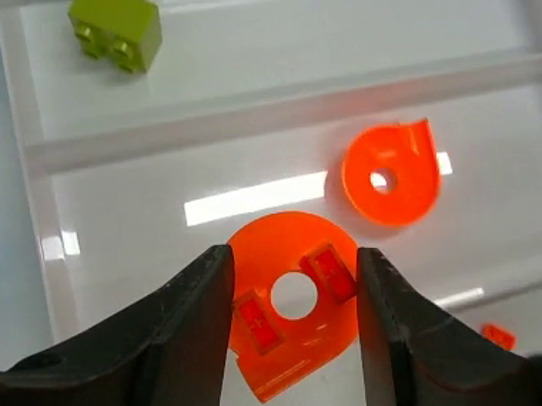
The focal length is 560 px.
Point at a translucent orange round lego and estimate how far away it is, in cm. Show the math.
Position in the image: (280, 348)
Opposite edges: (291, 211), (294, 382)
Size in pixels = √((294 - 291)² + (382 - 211)²) = 171 px
True size ≈ 4.8 cm
Distance from the camera = focal length × true size / size in pixels = 560 × 4.8 / 171 = 15.7 cm
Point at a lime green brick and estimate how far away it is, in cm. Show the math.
Position in the image: (114, 23)
Opposite edges: (70, 7), (159, 46)
Size in pixels = √((159 - 70)² + (46 - 7)²) = 97 px
True size ≈ 3.9 cm
Distance from the camera = focal length × true size / size in pixels = 560 × 3.9 / 97 = 22.5 cm
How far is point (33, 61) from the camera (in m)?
0.248
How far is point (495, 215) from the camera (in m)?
0.282
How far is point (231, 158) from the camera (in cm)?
26.0
